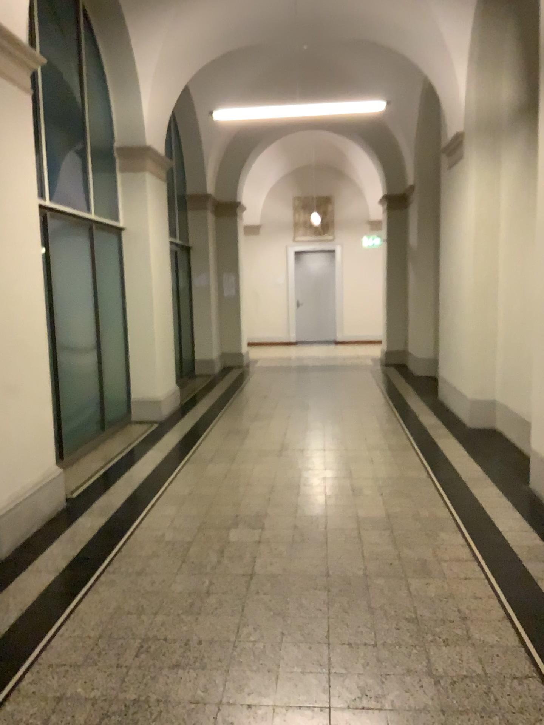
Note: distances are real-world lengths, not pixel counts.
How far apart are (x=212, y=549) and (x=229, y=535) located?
21 cm

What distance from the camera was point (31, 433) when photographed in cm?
388

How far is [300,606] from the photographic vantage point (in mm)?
2867

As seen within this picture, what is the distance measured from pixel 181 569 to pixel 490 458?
110 inches

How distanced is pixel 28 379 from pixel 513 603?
3.03m

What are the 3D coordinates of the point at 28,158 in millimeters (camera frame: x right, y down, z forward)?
(-1512, -1222, 3783)

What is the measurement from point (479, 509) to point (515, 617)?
128cm

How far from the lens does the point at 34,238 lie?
3.84 meters

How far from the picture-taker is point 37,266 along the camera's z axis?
12.6ft

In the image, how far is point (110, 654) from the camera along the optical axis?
2.53 meters

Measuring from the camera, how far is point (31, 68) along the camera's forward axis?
369cm

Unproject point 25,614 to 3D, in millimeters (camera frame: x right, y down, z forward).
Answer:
(-1145, 1214, 2832)

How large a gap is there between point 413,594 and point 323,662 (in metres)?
0.71

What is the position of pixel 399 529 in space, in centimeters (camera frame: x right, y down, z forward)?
(79, 108, 373)

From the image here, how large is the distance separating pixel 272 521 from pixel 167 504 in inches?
32.1

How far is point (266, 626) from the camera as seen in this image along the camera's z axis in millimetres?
2713

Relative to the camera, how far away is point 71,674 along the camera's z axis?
2.41 metres

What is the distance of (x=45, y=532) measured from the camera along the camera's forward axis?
3801 millimetres
